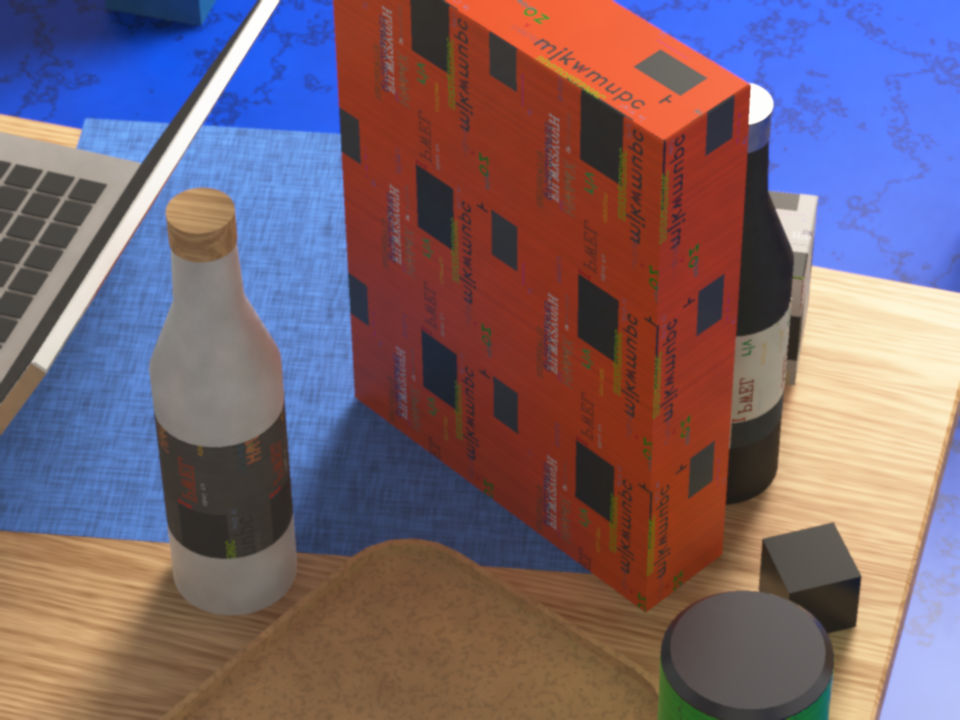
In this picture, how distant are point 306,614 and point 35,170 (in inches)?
13.87

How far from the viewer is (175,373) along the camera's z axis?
1.41 metres

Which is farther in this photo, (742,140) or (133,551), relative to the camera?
(133,551)

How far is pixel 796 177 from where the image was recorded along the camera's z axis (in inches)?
114.36

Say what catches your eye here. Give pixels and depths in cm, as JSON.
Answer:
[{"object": "bottle", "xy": [220, 421], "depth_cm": 141.5}, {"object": "box", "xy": [550, 265], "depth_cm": 141.1}]

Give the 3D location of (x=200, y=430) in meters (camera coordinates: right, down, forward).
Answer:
(-0.126, 0.032, 1.420)

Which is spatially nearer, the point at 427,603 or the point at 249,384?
the point at 249,384

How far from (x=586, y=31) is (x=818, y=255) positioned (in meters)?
1.50

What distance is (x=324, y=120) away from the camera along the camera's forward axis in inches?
116.98

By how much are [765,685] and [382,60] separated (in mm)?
333

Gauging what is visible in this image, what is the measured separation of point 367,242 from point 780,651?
0.31m

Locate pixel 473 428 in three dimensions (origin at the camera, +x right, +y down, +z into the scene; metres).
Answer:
(-0.003, 0.033, 1.536)

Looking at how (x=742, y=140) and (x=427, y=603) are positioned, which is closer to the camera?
(x=742, y=140)

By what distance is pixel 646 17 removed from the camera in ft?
10.10

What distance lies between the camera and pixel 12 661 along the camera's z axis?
4.881 feet

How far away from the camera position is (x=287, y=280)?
1.68 metres

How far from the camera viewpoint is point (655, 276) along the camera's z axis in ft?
4.44

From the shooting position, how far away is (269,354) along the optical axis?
142.0 centimetres
